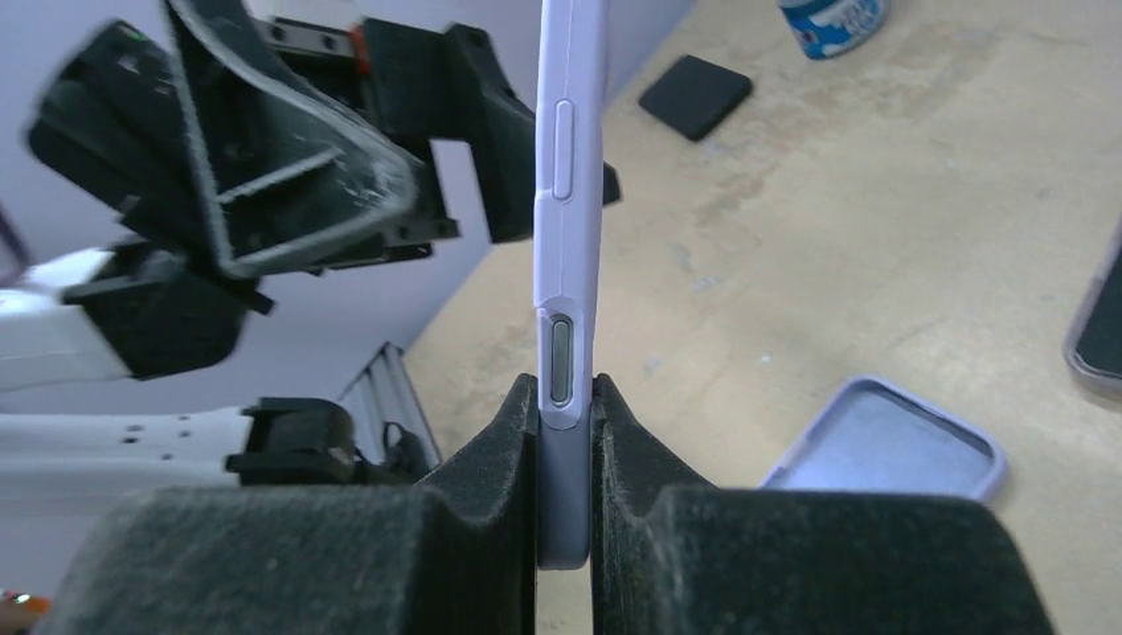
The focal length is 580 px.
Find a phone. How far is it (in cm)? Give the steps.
Location: (574, 208)
Edge pixels: (534, 283), (596, 285)
Apparent span = √((596 − 534)² + (285 − 283)²) = 62 px
Real span ≈ 1.2 cm
Depth = focal length × real span ÷ apparent span = 580 × 1.2 ÷ 62 = 11.2 cm
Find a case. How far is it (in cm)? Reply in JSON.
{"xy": [881, 443], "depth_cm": 26.4}
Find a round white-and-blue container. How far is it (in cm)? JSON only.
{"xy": [835, 32], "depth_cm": 42.5}
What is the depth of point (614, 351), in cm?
43.1
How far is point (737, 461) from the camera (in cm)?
31.4
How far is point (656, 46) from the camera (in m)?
0.685
